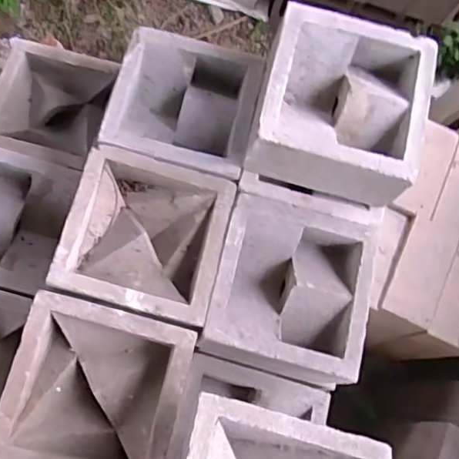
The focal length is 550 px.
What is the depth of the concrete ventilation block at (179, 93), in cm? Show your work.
Edges: (115, 82), (251, 120)
Physical size ≈ 20.5 cm
Size in the image = √((251 - 115)² + (120 - 82)²) = 141 px
Distance from the camera = focal length · physical size / size in the image = 550 · 20.5 / 141 = 80.0 cm
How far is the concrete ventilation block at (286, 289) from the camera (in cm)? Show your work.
Edges: (317, 212), (274, 373)
Physical size ≈ 22.2 cm
Size in the image = √((317 - 274)² + (373 - 212)²) = 167 px
Distance from the camera = focal length · physical size / size in the image = 550 · 22.2 / 167 = 73.1 cm
